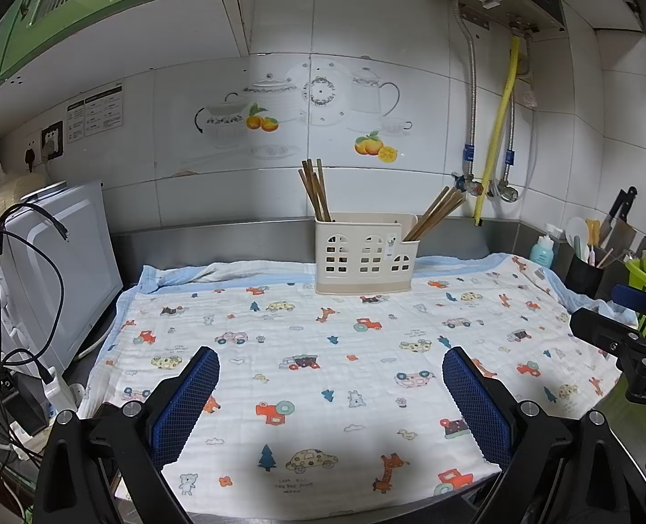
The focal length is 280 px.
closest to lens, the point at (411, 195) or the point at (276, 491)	the point at (276, 491)
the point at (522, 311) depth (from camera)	18.4 in
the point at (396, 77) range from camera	19.9 in
